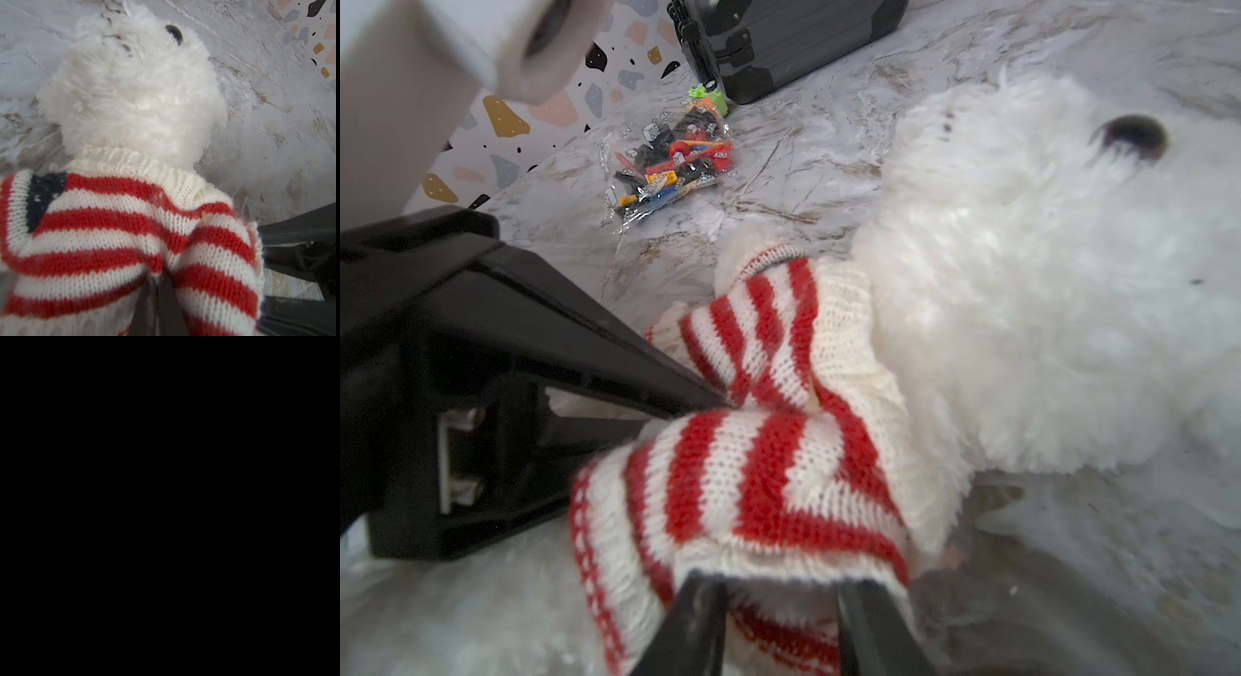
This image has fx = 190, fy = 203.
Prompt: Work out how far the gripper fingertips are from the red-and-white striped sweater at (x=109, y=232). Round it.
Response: 4 cm.

